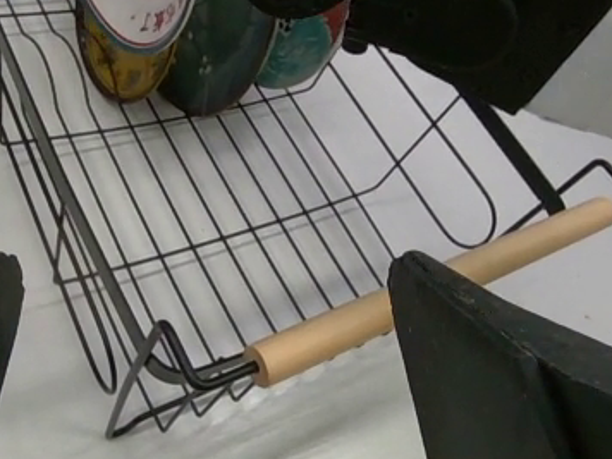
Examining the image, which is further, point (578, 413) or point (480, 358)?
point (480, 358)

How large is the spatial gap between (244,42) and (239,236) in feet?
0.486

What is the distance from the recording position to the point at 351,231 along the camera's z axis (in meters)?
0.571

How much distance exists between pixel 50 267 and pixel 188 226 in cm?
10.9

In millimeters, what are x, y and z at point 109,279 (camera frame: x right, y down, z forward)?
(-90, 23, 301)

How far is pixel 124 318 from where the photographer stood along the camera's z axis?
0.297 m

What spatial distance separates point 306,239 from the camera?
54.8 centimetres

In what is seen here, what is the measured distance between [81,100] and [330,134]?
228 millimetres

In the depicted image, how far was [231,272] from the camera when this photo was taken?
503 mm

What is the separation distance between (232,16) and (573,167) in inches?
17.65

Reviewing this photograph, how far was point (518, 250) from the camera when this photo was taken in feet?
1.163

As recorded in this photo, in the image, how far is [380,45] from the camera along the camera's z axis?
23.0 centimetres

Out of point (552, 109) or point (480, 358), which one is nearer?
point (480, 358)

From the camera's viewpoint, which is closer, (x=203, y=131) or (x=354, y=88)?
(x=203, y=131)

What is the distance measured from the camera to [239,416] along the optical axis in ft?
1.474

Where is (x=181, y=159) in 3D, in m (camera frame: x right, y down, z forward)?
(-0.102, -0.058, 0.540)

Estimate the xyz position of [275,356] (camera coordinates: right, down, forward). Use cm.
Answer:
(-1.2, 4.9, 26.4)

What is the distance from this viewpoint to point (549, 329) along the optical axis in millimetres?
102

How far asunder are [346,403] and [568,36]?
32.9cm

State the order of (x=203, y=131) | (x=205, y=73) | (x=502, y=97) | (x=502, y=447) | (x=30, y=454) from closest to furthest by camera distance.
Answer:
(x=502, y=447)
(x=502, y=97)
(x=30, y=454)
(x=205, y=73)
(x=203, y=131)

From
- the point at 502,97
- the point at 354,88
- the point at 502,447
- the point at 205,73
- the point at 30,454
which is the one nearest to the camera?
the point at 502,447

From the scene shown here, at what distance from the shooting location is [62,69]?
1.774ft

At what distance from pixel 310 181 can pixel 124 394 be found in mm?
288
